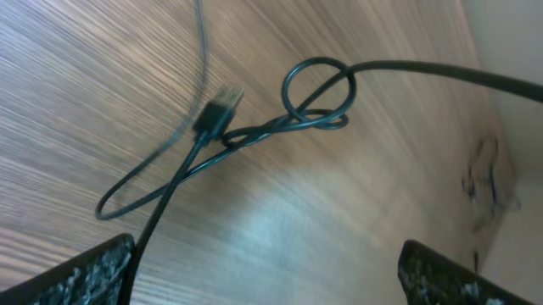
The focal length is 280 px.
How far forward is the small connector, measured from the fingertips along where the gripper points in cm? Just the number.
Answer:
14.7
which way to nudge the arm for the small connector, left or right
Answer:
left
